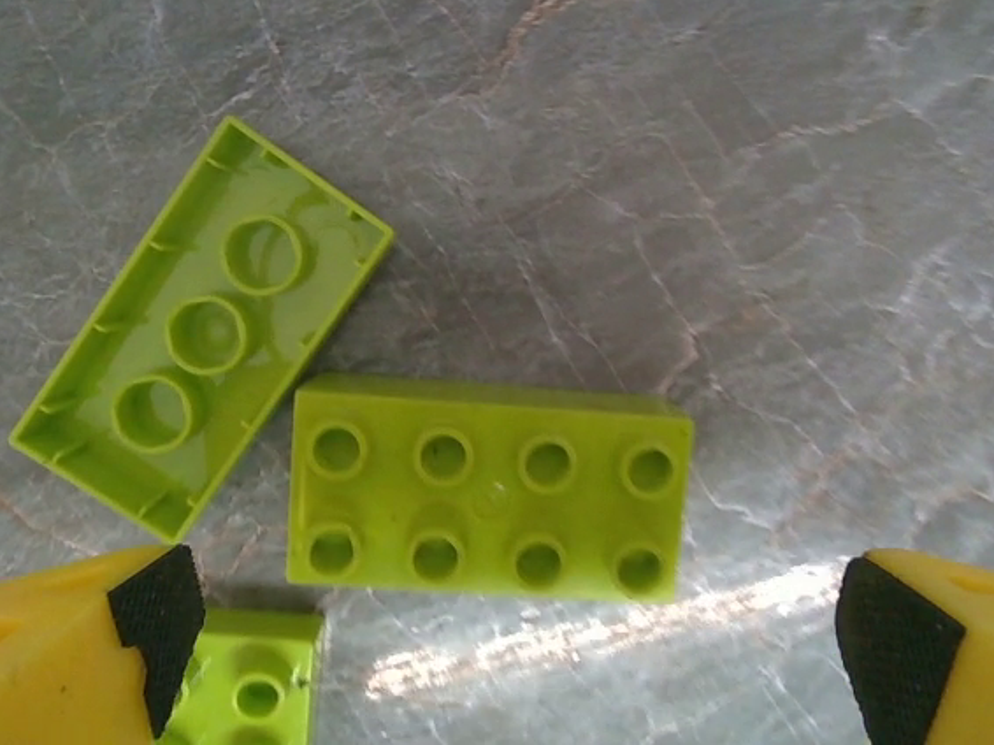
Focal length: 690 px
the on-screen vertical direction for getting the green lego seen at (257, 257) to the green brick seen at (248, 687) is down
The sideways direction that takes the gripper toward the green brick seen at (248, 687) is left.
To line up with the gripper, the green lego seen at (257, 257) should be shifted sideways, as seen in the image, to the right.
